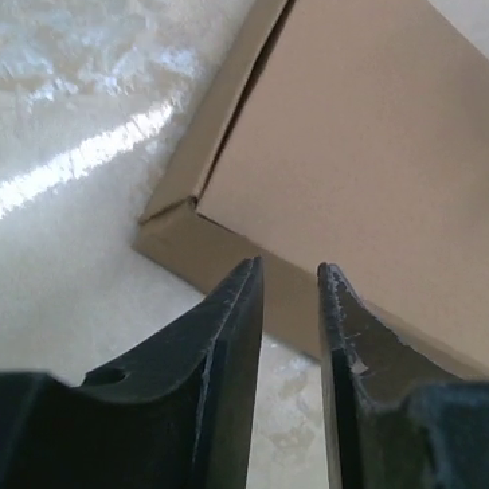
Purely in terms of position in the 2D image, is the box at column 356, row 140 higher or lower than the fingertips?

higher

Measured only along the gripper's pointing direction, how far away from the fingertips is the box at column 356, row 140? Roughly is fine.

98 mm

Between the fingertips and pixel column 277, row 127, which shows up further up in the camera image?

pixel column 277, row 127

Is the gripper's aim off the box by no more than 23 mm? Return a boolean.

false

